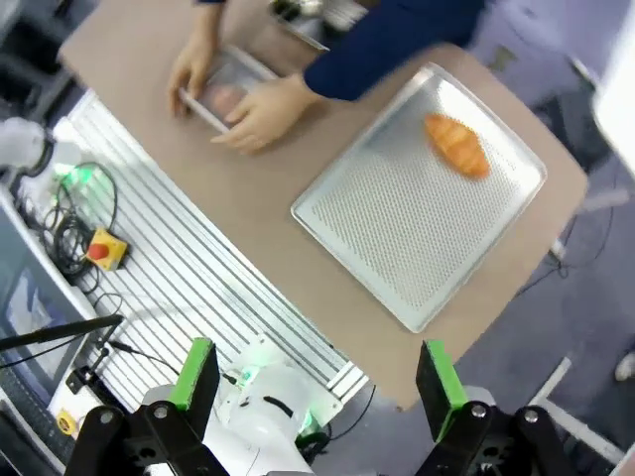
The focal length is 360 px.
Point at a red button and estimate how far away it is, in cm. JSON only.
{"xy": [104, 251], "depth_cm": 70.5}
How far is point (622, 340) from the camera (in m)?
1.387
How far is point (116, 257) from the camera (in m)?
0.739
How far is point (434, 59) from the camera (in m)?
0.631
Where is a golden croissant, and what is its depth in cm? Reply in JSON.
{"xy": [458, 146], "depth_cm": 57.2}
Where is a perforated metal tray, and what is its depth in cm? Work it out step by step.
Location: (397, 228)
Edges: (360, 136), (485, 253)
Size in pixels = sqrt((485 - 360)**2 + (253 - 136)**2) = 171 px
Physical size ~ 30.6 cm
Distance from the camera = focal length * physical size / size in pixels = 360 * 30.6 / 171 = 64.4 cm
